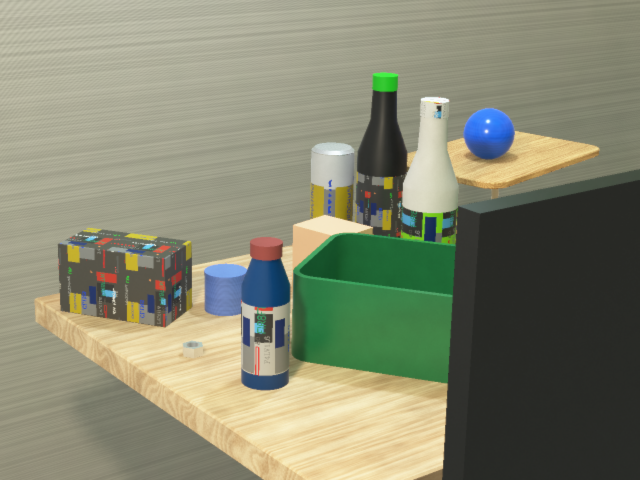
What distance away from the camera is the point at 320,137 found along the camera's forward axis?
2.030 metres

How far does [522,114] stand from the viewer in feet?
7.566

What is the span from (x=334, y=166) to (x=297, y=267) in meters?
0.304

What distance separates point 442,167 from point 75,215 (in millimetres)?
667

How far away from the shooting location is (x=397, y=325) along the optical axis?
1192mm

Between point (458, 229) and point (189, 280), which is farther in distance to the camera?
point (189, 280)

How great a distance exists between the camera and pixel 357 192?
1.502 meters

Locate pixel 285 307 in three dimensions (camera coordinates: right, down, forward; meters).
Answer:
(-0.032, 0.062, 1.154)

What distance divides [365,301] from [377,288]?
1.9 cm

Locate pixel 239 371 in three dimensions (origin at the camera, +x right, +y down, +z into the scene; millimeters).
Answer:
(-78, 127, 1209)

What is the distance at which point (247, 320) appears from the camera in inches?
45.45

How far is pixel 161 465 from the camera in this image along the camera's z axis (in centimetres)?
200.2

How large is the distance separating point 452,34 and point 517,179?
28.14 inches

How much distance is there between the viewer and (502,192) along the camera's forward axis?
232.6 centimetres

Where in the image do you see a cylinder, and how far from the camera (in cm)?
[223, 289], 134.1 cm

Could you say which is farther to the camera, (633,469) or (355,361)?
(355,361)

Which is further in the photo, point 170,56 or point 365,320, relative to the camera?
point 170,56

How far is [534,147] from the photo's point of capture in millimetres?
1645

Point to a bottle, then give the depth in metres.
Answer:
[381, 162], 1.470 metres
